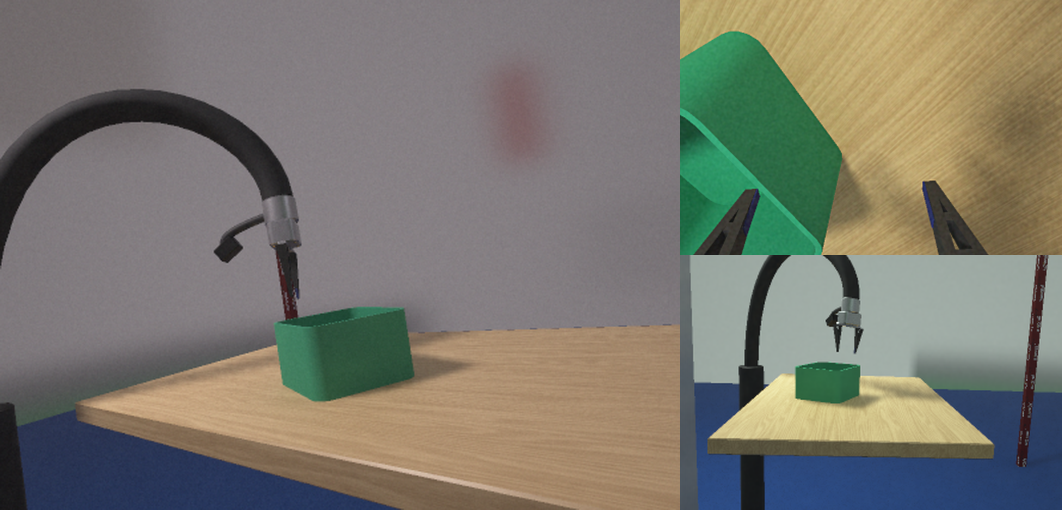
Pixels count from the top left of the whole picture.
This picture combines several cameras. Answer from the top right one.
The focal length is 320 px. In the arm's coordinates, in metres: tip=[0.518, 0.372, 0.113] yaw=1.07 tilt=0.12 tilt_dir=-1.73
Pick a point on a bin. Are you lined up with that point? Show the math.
Bin: at (688, 182)
Going straight down, the gripper lands at: (865, 63)
Error right in the picture ≈ -0.167 m
Error up in the picture ≈ -0.119 m
Picture right, in the arm's axes = (cos(yaw), sin(yaw)) = (cos(1.07), sin(1.07)) = (0.480, 0.877)
Picture up, in the arm's axes = (-sin(yaw), cos(yaw)) = (-0.877, 0.480)
Move = error right * picture right + error up * picture up = -0.167 * (0.480, 0.877) + (-0.119) * (-0.877, 0.480) = (0.024, -0.204) m
Goal = tip + move = (0.518, 0.372) + (0.024, -0.204) = (0.542, 0.168) m
Length of the move = sqrt(0.024^2 + (-0.204)^2) = 0.205 m
Lined up (within 0.02 m)? 0.205 >= 0.02, so no
